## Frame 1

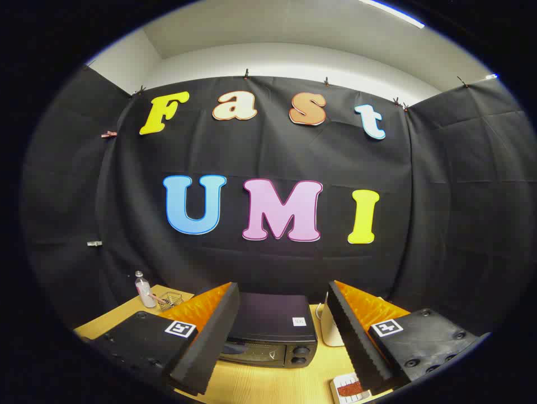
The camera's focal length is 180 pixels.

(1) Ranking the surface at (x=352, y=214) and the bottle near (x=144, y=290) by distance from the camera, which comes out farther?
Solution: the surface at (x=352, y=214)
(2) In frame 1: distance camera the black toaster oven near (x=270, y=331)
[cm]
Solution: approx. 29.4 centimeters
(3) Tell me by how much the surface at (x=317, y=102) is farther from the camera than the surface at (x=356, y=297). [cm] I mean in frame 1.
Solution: approx. 78.0 centimeters
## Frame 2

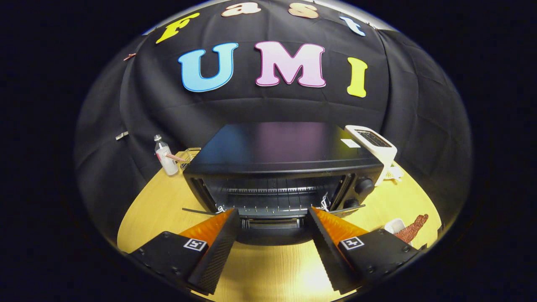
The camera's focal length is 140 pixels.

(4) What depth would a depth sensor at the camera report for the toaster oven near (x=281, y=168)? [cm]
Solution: approx. 17.7 centimeters
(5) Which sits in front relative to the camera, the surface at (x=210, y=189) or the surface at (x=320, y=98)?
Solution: the surface at (x=210, y=189)
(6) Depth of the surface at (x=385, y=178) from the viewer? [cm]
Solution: approx. 35.4 centimeters
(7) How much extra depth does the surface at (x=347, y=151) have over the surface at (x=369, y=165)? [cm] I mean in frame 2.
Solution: approx. 3.2 centimeters
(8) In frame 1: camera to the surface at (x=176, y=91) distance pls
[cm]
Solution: approx. 86.1 centimeters
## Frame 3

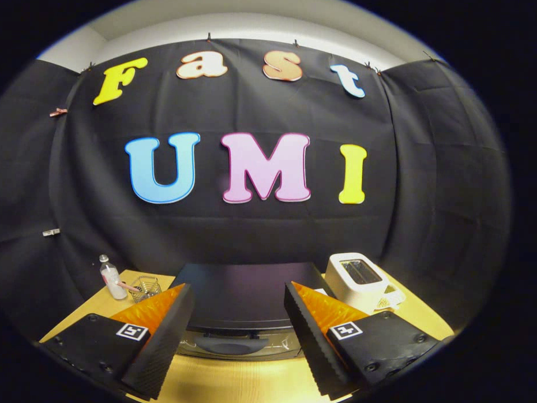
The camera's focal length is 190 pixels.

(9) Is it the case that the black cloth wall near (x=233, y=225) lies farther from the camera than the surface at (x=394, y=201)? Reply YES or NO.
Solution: NO
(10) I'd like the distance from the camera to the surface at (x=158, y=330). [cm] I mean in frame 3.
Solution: approx. 6.0 centimeters
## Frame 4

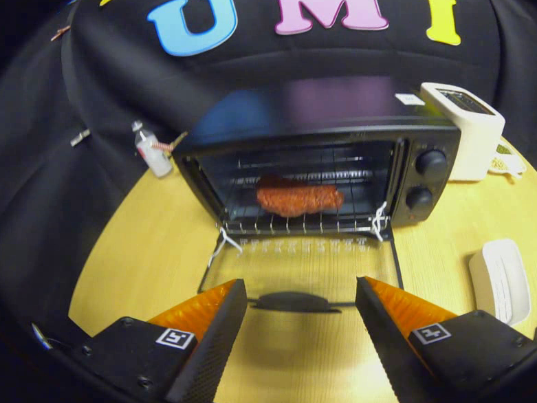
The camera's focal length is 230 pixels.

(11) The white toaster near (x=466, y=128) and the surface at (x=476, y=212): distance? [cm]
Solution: approx. 16.1 centimeters
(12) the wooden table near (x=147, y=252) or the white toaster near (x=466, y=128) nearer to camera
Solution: the white toaster
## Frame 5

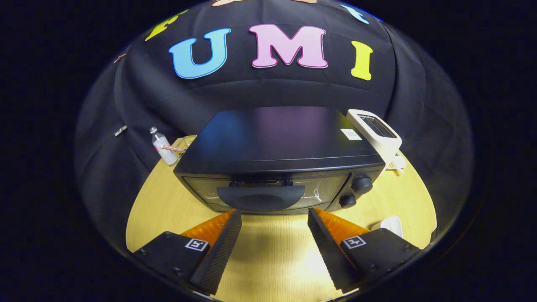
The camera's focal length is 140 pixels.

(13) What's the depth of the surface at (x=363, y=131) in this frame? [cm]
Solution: approx. 30.1 centimeters
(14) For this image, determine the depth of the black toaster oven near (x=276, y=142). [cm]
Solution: approx. 19.4 centimeters
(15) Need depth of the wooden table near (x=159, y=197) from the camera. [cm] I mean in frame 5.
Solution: approx. 32.0 centimeters
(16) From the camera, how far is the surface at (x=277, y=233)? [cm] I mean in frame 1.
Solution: approx. 83.3 centimeters
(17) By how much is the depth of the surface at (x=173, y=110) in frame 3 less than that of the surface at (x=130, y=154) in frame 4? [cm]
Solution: 14.1 centimeters
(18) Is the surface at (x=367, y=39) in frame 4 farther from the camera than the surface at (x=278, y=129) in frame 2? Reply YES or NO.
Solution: YES
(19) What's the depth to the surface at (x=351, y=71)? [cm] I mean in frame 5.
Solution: approx. 52.4 centimeters
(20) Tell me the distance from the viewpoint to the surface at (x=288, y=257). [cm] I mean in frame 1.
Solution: approx. 82.0 centimeters
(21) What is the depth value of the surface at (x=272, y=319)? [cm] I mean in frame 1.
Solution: approx. 34.1 centimeters
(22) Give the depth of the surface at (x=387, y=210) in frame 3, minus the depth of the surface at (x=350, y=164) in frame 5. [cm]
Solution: 76.7 centimeters
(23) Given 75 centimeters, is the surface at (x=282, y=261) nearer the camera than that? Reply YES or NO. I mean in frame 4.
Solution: YES
